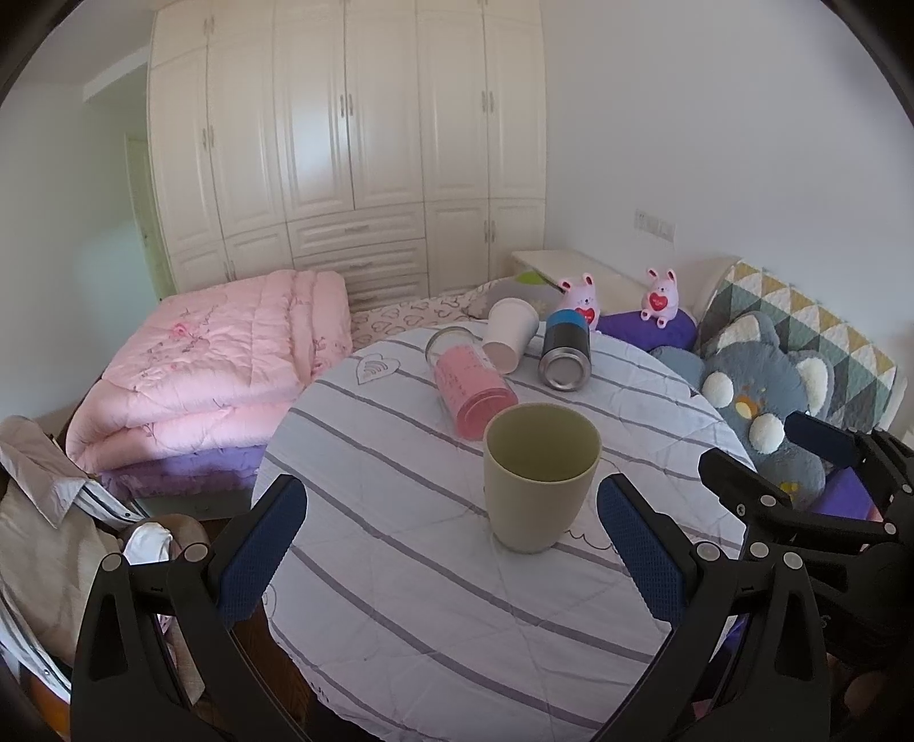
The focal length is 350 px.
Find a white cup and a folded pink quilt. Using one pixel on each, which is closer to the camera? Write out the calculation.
White cup: at (509, 334), depth ≈ 43.8 cm
Folded pink quilt: at (217, 366), depth ≈ 77.3 cm
Comparison: 43.8 < 77.3
Answer: white cup
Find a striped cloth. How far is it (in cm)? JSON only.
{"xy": [400, 571], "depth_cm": 23.7}
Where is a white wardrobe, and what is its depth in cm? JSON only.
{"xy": [343, 143], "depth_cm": 152.7}
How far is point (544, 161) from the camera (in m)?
1.850
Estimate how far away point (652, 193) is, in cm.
117.1
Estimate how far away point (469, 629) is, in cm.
19.7
